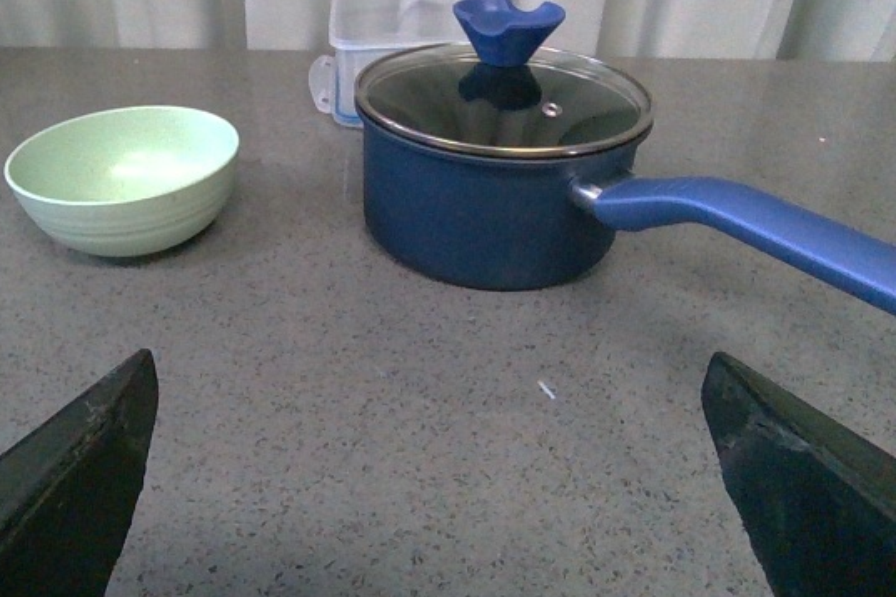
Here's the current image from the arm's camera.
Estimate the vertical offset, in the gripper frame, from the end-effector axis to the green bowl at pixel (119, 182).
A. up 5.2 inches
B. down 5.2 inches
B
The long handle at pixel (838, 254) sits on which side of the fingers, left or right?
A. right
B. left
A
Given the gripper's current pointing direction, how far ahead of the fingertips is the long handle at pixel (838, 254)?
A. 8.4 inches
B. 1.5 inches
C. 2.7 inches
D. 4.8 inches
D
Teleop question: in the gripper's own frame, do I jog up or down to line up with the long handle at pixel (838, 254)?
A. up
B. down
B
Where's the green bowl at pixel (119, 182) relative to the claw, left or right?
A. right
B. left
B
